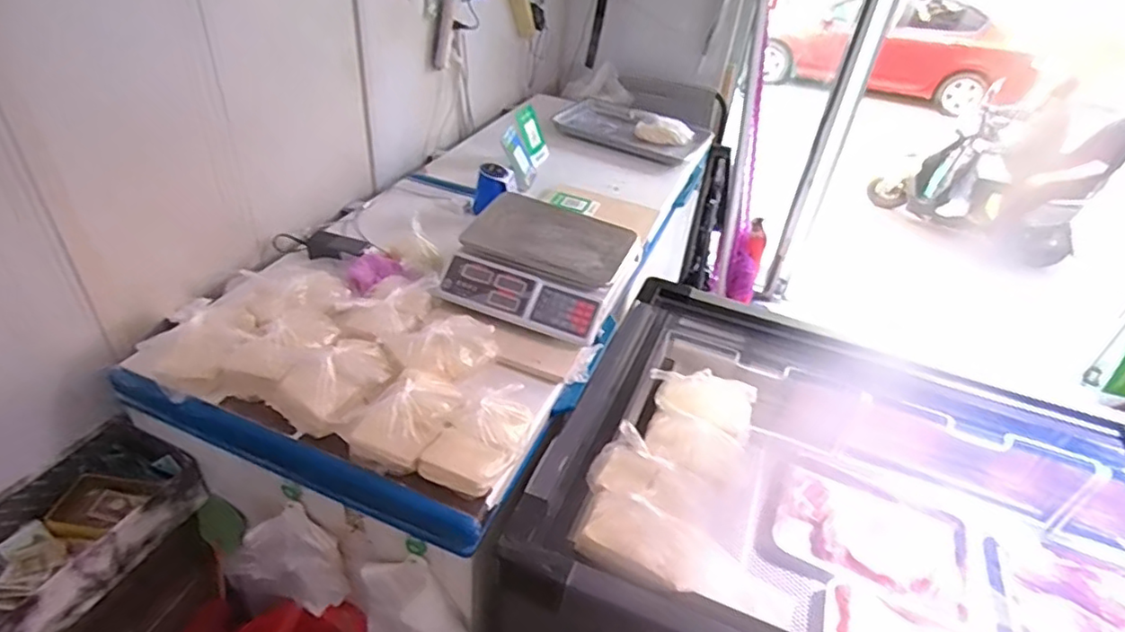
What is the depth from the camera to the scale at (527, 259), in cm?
126.0
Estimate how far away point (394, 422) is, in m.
0.914
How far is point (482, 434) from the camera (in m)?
0.892
